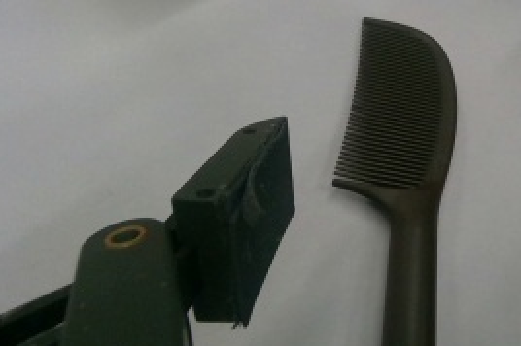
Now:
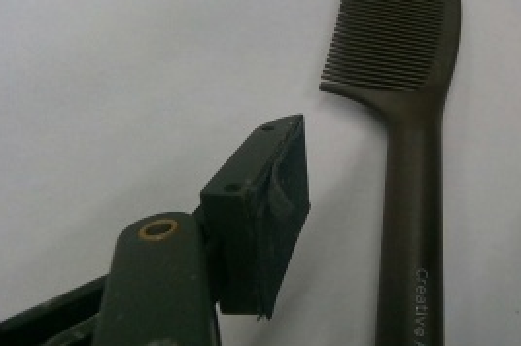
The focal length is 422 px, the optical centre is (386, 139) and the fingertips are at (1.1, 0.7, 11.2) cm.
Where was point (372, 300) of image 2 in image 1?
out of view
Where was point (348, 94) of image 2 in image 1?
[358, 189]
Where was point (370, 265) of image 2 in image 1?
out of view
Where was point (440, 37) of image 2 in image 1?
[437, 136]
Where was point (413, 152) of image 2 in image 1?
[412, 248]
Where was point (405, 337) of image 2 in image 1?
out of view
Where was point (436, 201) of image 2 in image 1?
[431, 293]
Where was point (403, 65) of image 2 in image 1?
[405, 162]
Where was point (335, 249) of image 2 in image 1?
[340, 332]
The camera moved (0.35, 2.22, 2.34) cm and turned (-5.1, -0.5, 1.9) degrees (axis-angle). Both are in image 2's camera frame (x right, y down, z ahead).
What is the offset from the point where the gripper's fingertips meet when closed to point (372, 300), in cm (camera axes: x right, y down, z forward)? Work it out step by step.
Same point in image 1: out of view, so can't triangulate
Depth ≈ 13.1 cm
Right of the camera = (x − centre x) × depth ÷ focal length = (372 − 386) × 13.1 ÷ 422 = -0.4 cm
Down from the camera = (y − centre y) × depth ÷ focal length = (300 − 139) × 13.1 ÷ 422 = 5.0 cm
Offset = (right, down, depth) − fingertips = (-0.4, 5.0, 13.1) − (1.1, 0.7, 11.2) = (-1.5, 4.3, 1.9) cm
Between the fingers? no
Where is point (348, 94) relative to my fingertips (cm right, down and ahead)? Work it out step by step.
Same point in image 1: (358, 189)
Lens distortion: small
Without the rotation = (358, 189) rotated by (5.1, 0.5, -1.9) degrees = (363, 152)
Disparity in y = 152 − 94 = 58 px
Pixels from centre = 152 − 139 = 13 px
Depth = (focal length × move down − pixels from centre × move ahead) ÷ disparity = (422 × 2.22 − 13 × 2.34) ÷ 58 = (936.84 − 30.42) ÷ 58 = 906.42 ÷ 58 = 15.6 cm
Right of the camera = (x − centre x) × depth ÷ focal length = (348 − 386) × 15.6 ÷ 422 = -1.4 cm
Down from the camera = (y − centre y) × depth ÷ focal length = (94 − 139) × 15.6 ÷ 422 = -1.7 cm
Offset = (right, down, depth) − fingertips = (-1.4, -1.7, 15.6) − (1.1, 0.7, 11.2) = (-2.5, -2.4, 4.4) cm
Between the fingers? no
